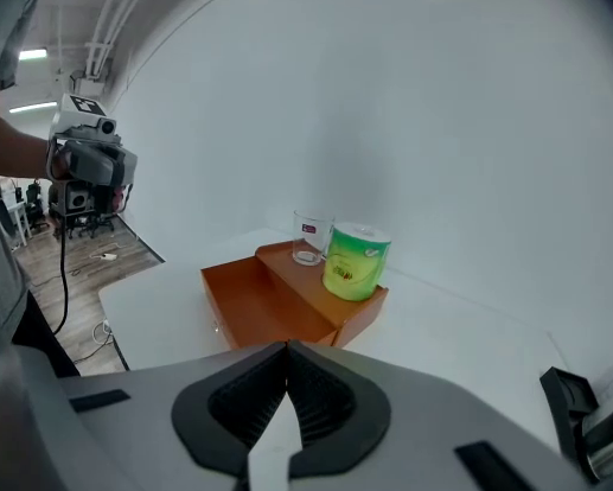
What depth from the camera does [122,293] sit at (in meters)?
0.262

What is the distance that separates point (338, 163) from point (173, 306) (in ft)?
1.929

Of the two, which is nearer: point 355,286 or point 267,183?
point 355,286

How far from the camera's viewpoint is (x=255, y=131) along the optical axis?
642 mm

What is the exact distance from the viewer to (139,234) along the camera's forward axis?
1.830 m

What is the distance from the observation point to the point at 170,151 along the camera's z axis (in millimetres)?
978

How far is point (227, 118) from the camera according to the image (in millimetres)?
686

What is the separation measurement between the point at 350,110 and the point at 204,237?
1.017 m

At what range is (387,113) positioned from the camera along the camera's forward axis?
1.435 feet

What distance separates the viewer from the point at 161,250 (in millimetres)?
1504

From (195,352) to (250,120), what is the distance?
2.653 feet

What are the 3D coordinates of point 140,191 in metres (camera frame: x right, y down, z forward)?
(-1.806, -0.623, 1.456)

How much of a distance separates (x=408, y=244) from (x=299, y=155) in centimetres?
46.5

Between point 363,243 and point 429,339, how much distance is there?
0.885 ft

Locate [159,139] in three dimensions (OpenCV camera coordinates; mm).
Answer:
(-1125, -856, 1019)

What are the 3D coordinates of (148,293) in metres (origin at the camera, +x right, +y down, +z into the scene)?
(-0.331, 0.101, 0.287)

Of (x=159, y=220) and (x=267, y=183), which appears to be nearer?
(x=267, y=183)

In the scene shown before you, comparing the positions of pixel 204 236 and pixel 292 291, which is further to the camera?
pixel 204 236

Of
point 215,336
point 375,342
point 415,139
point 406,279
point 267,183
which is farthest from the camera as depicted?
point 267,183

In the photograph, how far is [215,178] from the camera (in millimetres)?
827

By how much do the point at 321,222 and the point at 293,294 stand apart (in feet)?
0.455

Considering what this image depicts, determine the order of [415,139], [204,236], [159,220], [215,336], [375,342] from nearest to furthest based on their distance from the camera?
[215,336], [375,342], [415,139], [204,236], [159,220]

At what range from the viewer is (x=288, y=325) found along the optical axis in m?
0.289
